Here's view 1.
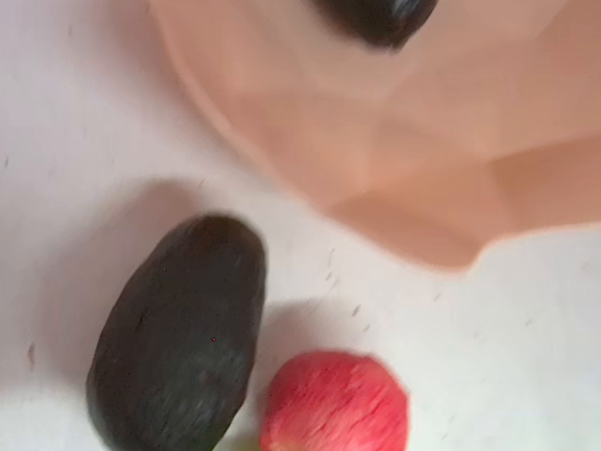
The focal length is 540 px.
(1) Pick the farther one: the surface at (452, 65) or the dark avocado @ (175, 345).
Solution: surface at (452, 65)
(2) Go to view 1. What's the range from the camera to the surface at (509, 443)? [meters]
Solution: 0.290
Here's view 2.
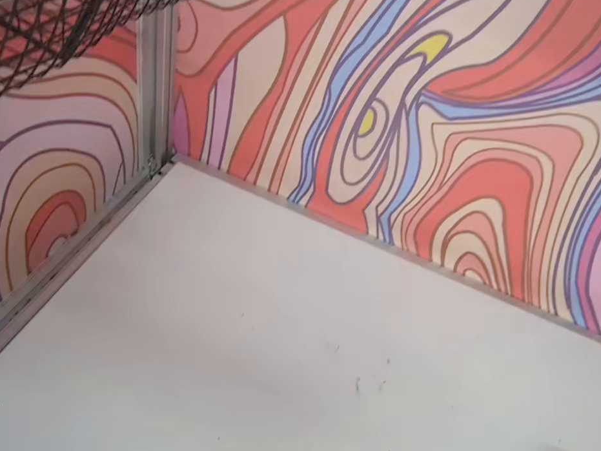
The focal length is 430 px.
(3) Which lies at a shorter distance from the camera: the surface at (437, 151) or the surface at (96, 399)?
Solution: surface at (96, 399)
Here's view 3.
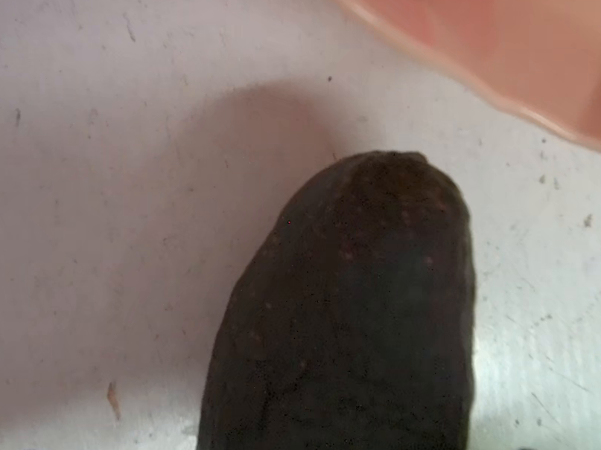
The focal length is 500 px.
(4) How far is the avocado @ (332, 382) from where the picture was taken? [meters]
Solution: 0.090
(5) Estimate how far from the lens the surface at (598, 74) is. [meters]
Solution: 0.111
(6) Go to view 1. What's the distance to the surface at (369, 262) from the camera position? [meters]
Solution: 0.270
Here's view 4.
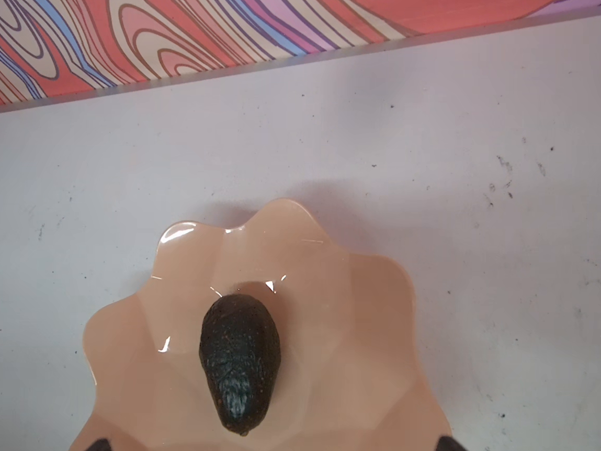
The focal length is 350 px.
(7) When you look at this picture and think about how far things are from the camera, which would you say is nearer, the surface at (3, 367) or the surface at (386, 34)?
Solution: surface at (3, 367)
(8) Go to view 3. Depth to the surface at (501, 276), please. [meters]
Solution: 0.154
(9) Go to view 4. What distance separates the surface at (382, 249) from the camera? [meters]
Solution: 0.311
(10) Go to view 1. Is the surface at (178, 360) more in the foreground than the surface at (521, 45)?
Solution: yes
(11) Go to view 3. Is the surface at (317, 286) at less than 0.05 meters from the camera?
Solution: no
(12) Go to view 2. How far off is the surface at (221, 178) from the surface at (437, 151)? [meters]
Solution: 0.294
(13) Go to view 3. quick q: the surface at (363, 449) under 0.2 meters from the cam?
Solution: yes
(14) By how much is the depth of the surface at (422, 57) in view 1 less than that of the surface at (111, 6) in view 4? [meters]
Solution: 0.142
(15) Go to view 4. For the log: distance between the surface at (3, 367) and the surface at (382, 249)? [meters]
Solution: 0.393
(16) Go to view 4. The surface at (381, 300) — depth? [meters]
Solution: 0.237
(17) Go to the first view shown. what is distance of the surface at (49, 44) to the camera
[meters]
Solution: 0.217
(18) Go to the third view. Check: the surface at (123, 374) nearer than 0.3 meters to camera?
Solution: yes
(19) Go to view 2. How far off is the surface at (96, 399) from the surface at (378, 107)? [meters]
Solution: 0.417
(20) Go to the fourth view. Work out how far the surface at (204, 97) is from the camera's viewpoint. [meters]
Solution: 0.449
